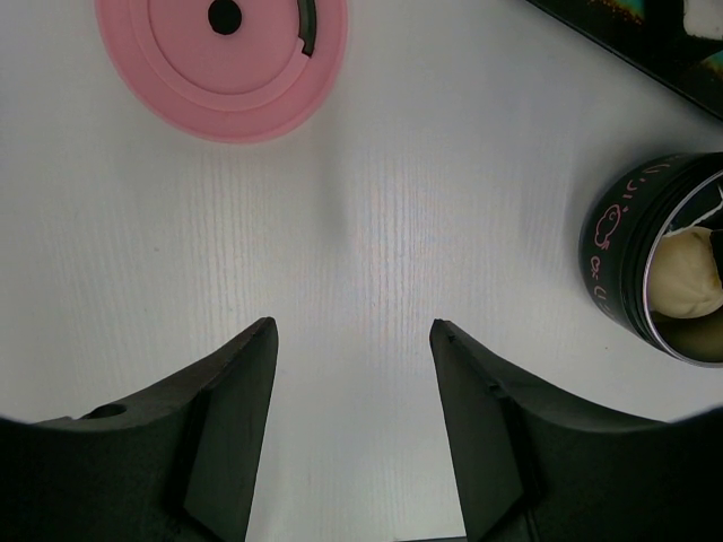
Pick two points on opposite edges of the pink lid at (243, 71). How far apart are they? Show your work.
True span ≈ 11.0 cm
Edges: (118, 71), (338, 71)
Span in pixels = 338 - 118 = 220 px
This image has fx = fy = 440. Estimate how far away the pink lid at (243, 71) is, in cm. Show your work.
Distance = focal length × true span / span in pixels = 440 × 11.0 / 220 = 22.0 cm
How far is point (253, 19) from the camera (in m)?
0.22
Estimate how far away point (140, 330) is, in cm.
27.4
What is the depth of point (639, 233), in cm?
23.3
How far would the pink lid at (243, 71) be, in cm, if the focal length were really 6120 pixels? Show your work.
Distance = focal length × true span / span in pixels = 6120 × 11.0 / 220 = 306.0 cm
